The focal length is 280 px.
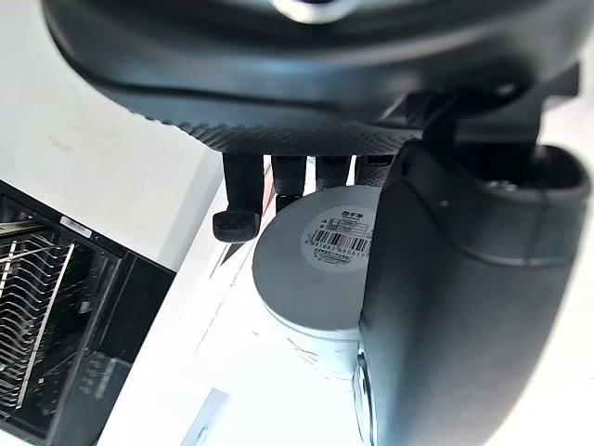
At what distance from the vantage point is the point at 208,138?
0.290 feet

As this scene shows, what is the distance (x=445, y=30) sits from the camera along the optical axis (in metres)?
0.04

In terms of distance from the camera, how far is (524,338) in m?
0.04

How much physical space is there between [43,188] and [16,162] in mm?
62

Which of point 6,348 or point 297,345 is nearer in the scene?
point 297,345

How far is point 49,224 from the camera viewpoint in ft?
1.64

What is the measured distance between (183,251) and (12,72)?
403 mm

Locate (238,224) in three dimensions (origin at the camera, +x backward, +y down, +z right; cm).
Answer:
(-12.9, -0.5, -3.3)

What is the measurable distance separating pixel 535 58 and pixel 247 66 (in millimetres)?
44

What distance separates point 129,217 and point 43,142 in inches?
7.33

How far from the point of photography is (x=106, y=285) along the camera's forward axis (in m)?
0.52

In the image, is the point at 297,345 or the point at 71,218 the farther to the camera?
the point at 71,218

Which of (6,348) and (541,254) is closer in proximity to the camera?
(541,254)

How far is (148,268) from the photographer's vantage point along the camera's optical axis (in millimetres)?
506

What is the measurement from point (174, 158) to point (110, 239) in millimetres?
194

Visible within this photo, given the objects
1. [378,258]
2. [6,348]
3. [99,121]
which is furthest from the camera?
[6,348]

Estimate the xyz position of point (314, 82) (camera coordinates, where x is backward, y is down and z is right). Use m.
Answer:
(-0.046, -0.025, 0.001)

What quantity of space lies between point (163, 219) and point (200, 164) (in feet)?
0.39

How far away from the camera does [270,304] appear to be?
3.71 inches

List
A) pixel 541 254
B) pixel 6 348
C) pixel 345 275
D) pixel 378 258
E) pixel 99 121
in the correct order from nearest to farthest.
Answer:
pixel 541 254 → pixel 378 258 → pixel 345 275 → pixel 99 121 → pixel 6 348

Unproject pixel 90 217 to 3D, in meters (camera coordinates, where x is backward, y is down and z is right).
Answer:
(-0.494, -0.032, -0.393)

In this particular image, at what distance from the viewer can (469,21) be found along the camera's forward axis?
37 mm

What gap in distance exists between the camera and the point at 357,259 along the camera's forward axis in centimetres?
9.5
